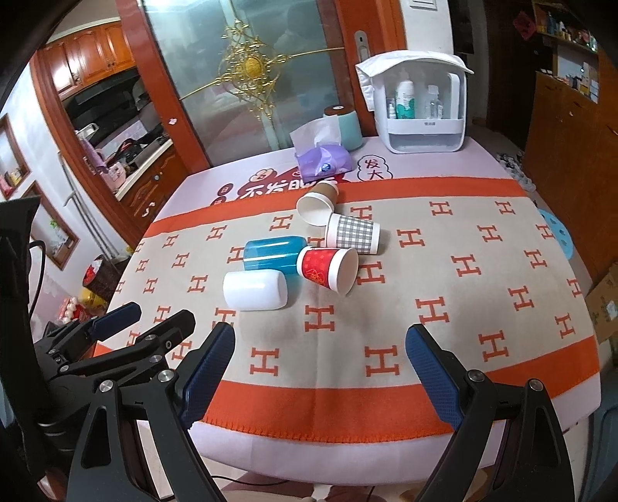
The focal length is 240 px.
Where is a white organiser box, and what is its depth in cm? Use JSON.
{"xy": [420, 104], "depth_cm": 50.2}
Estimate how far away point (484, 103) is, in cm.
188.1
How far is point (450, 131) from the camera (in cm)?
51.7
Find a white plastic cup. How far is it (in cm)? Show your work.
Pixel: (255, 290)
Opposite edges: (254, 270), (256, 311)
Span in the image = √((256 - 254)² + (311 - 270)²) = 41 px
Real span ≈ 6.5 cm
Depth = focal length · real span / span in the image = 240 · 6.5 / 41 = 38.0 cm
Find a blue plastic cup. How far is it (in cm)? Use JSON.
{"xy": [274, 253], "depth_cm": 38.7}
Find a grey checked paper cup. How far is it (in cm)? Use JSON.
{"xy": [352, 233], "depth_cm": 37.8}
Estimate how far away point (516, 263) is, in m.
0.33
